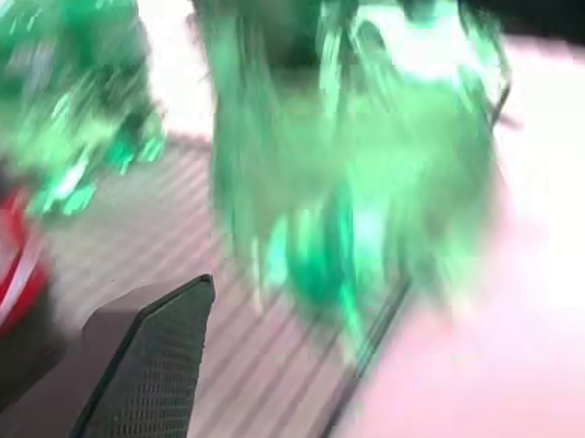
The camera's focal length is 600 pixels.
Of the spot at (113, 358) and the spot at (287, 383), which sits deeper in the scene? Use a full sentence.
Of the spot at (113, 358) and the spot at (287, 383), the one sitting further away is the spot at (287, 383).
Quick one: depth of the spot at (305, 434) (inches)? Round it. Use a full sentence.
Looking through the camera, the spot at (305, 434) is about 9 inches away.
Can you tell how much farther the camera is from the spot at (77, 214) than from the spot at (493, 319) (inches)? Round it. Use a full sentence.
The front-to-back separation from the spot at (493, 319) back to the spot at (77, 214) is 4 inches.
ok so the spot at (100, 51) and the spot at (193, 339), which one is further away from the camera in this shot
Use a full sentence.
Of the spot at (100, 51) and the spot at (193, 339), the one farther from the camera is the spot at (100, 51).
